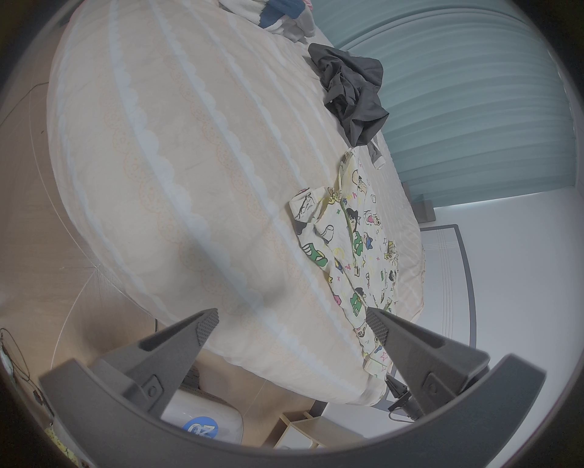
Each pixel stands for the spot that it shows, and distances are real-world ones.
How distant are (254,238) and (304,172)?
13.1 centimetres

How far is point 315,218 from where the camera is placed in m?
0.19

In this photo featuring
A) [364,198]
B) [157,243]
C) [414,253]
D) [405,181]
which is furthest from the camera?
[405,181]

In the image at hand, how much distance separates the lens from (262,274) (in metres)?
0.16

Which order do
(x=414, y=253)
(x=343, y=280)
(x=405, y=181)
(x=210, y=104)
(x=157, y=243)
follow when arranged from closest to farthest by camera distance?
(x=157, y=243) → (x=210, y=104) → (x=343, y=280) → (x=414, y=253) → (x=405, y=181)

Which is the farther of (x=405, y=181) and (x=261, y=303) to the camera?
(x=405, y=181)

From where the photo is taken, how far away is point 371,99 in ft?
0.93

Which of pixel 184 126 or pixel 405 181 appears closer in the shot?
pixel 184 126

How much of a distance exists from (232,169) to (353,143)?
0.34 meters

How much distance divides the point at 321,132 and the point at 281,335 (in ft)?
1.15

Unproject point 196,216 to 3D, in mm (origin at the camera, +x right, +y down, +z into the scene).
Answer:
(-79, -15, 120)

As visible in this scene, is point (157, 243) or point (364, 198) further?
point (364, 198)

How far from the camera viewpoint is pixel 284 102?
0.21 meters

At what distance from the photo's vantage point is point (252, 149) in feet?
0.54

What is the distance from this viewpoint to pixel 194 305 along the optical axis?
117 mm

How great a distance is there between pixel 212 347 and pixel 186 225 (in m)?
0.13

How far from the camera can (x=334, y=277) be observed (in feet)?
0.73

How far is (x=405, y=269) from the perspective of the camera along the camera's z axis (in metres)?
0.61

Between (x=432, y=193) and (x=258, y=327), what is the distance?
78.84 inches

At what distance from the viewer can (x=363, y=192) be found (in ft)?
1.18

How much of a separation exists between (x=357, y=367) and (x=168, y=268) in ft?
1.44

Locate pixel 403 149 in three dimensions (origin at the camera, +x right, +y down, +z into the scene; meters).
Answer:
(1.037, -0.782, 1.152)

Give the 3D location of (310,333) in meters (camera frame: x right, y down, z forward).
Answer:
(0.027, 0.139, 0.199)
